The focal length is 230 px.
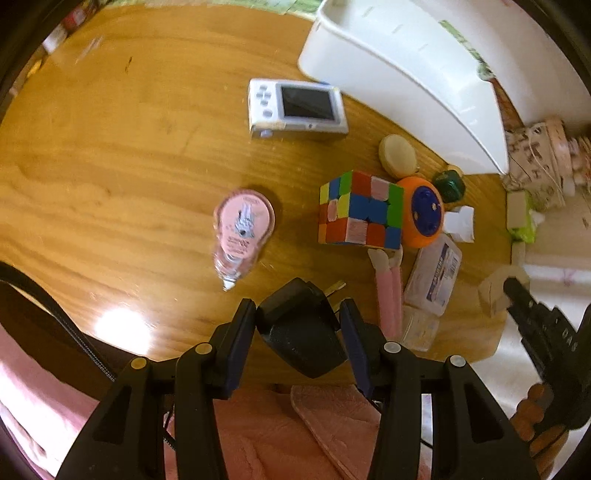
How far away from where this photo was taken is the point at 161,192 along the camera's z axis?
0.528ft

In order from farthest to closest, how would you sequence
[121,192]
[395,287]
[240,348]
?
[395,287] > [121,192] > [240,348]

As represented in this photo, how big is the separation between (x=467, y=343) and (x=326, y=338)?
0.38 m

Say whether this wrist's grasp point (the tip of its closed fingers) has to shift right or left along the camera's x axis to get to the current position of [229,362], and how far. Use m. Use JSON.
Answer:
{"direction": "left", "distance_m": 0.023}

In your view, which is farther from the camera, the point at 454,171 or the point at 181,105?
the point at 454,171

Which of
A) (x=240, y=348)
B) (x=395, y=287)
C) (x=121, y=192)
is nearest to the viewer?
(x=240, y=348)

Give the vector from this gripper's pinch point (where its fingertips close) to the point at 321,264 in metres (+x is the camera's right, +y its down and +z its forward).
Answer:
(0.023, -0.019, 0.075)

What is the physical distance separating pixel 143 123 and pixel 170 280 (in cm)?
14.5

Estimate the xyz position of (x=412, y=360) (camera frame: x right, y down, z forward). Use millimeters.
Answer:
(39, 38, 63)

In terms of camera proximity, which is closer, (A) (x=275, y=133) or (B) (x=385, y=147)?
(A) (x=275, y=133)

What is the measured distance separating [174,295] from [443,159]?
0.37 m

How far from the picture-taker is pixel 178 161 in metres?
0.16

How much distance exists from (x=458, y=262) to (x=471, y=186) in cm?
16.4

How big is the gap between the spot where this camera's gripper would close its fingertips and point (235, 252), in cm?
6.6

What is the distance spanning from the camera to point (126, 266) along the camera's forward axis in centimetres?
15.3

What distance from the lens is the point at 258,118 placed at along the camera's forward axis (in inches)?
6.24

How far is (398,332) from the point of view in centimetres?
21.3

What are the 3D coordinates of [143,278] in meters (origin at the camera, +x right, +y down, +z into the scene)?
(-0.128, 0.027, 0.158)

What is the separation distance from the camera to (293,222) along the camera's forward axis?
196 mm

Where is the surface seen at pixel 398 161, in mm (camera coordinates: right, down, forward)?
(108, -92, 213)

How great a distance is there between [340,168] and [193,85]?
0.17 metres

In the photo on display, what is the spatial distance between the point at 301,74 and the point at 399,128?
0.13m

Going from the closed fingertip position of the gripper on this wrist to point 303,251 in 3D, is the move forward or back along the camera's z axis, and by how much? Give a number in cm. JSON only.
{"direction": "forward", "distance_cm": 6.9}

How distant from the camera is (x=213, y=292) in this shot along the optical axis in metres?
0.18

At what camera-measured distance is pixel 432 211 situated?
0.21m

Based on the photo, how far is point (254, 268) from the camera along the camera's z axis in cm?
18.7
